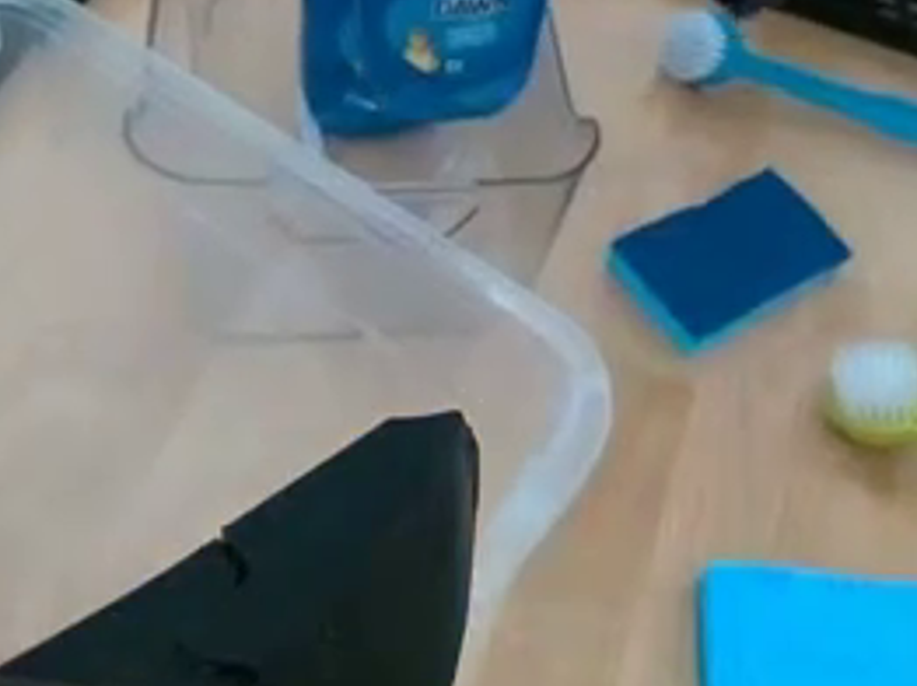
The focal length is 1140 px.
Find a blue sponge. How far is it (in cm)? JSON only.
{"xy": [841, 652], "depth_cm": 40.9}
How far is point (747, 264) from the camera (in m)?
0.53
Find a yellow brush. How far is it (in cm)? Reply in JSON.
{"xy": [880, 411], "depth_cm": 47.1}
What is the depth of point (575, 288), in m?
0.51
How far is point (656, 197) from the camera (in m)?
0.56
